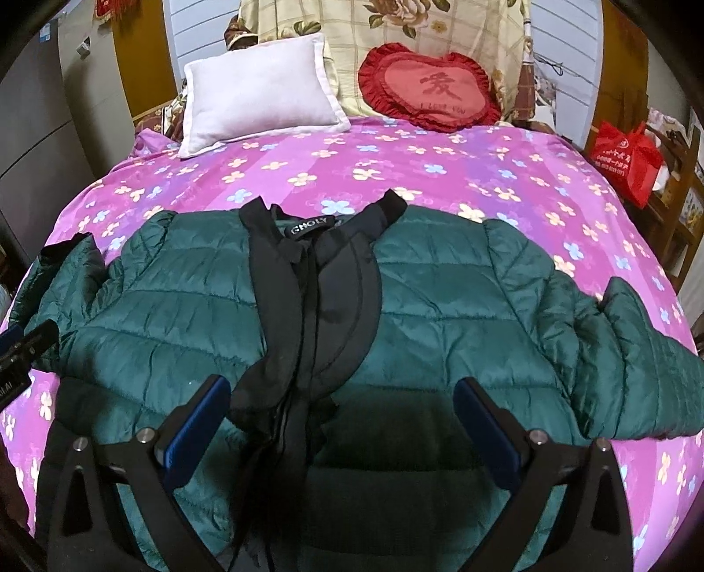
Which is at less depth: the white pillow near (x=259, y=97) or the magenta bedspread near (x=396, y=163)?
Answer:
the magenta bedspread
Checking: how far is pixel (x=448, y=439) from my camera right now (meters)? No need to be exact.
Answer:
about 0.13 m
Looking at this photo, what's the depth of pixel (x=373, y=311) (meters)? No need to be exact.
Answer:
about 0.18 m
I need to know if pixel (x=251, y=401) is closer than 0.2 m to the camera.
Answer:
yes
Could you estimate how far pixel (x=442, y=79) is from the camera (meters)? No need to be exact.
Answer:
about 0.56 m
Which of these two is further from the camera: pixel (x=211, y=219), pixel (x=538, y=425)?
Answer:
pixel (x=211, y=219)
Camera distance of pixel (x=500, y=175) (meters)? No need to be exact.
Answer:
about 0.37 m
